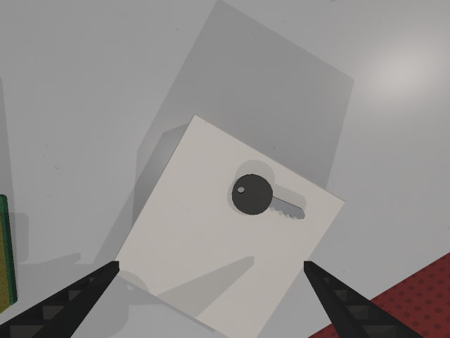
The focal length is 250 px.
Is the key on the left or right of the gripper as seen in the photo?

right

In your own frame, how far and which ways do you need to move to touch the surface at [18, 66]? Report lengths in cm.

left 14.5 cm, up 11.6 cm, forward 7.4 cm

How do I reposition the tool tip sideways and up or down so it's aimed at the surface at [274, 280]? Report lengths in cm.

right 3.8 cm, down 2.6 cm

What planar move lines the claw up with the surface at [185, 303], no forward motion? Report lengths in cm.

left 1.9 cm, down 4.3 cm

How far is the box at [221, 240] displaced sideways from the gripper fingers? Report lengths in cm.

right 0.4 cm

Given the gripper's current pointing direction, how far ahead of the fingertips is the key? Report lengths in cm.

2.9 cm

